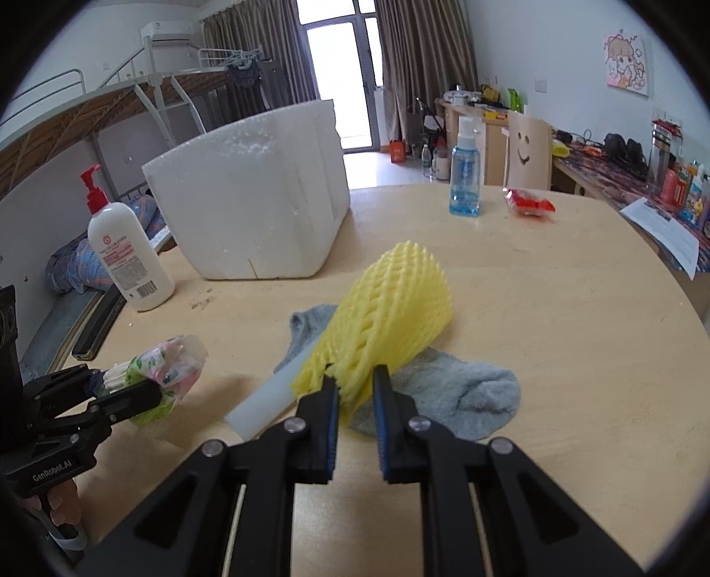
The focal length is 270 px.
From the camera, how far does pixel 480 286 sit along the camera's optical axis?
22.8cm

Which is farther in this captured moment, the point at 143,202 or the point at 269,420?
the point at 143,202

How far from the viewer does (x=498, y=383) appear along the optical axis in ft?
0.45

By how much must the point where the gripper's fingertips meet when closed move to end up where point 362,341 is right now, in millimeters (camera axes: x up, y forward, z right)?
(20, -19, 2)

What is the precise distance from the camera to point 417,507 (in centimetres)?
11.6

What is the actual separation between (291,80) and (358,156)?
139.2cm

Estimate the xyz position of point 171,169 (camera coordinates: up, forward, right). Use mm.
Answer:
(125, 190, -173)

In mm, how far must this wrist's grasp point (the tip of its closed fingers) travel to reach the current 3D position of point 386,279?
50

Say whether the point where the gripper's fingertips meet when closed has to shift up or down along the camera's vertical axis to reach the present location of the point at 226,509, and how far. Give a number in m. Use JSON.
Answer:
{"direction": "down", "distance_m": 0.020}

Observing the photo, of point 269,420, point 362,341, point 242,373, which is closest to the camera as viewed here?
point 362,341

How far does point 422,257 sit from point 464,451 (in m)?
0.12

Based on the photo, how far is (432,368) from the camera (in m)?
0.17

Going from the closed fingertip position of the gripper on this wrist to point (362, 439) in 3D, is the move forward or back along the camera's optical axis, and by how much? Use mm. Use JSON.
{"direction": "forward", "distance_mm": 22}

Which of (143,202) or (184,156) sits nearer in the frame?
(184,156)

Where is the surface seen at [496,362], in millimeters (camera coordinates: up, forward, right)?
(-43, 173, 101)

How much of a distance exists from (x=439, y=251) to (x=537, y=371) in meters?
0.16

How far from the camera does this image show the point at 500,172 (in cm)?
128.8

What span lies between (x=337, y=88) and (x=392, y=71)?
0.78m

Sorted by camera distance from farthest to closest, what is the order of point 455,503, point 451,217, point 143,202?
point 143,202
point 451,217
point 455,503

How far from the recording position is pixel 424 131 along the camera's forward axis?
240.8 centimetres

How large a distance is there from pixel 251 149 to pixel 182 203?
0.340ft

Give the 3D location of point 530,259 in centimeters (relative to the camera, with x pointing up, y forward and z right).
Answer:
(4.6, 24.5, 18.7)

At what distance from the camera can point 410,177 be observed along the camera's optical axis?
240.2cm

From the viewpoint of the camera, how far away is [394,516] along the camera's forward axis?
0.11 m

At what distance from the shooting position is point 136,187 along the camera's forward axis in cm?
153.2

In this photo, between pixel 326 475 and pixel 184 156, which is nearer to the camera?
pixel 326 475

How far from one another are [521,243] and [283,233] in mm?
258
